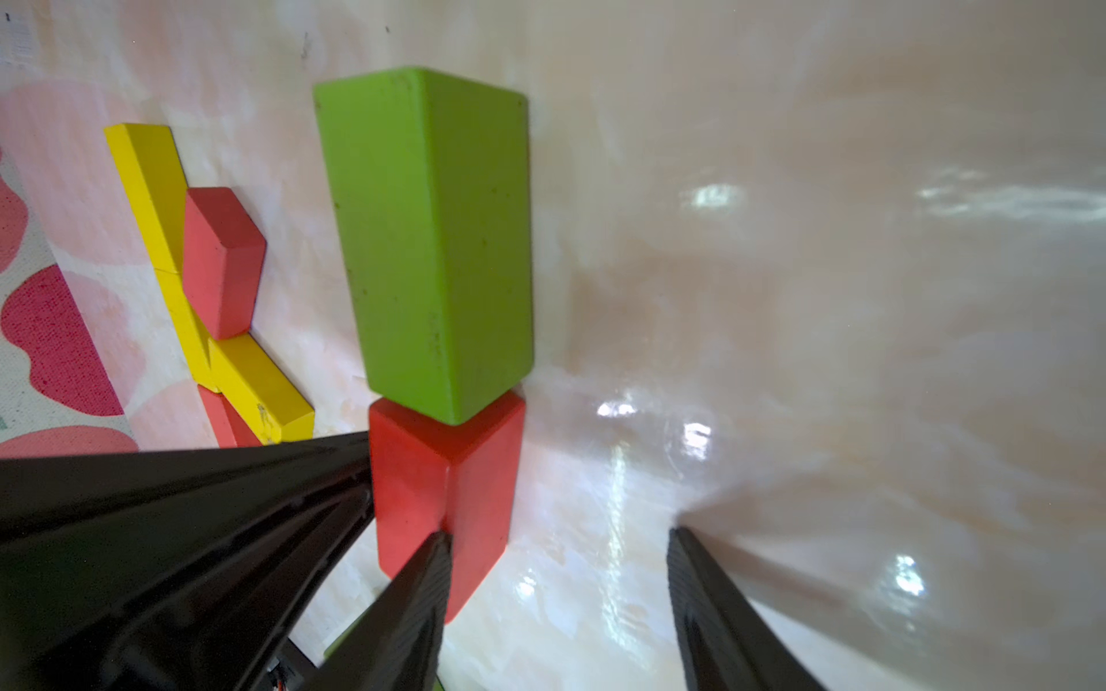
- Work out how far the green block at (424,135) is from the end red block at (236,435). (in mm) No need to be exact. Answer in JSON.
- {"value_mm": 225}
- Could a parallel gripper set to 20 mm close around the green block at (424,135)? Answer in JSON.
- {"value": false}
- What's the camera depth reading for the end red block at (236,435)? (in mm) No need to be exact. Answer in JSON.
- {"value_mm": 209}
